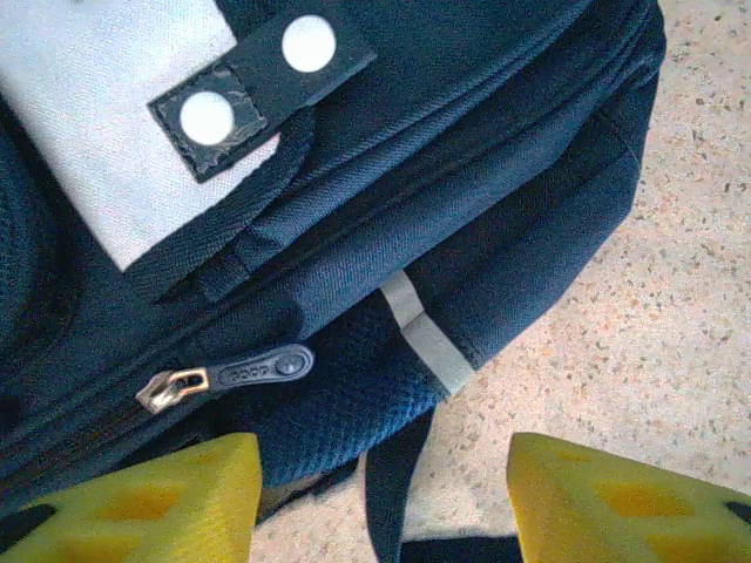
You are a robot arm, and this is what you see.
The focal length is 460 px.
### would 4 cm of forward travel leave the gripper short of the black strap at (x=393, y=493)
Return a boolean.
true

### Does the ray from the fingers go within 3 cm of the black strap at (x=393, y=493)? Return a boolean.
false

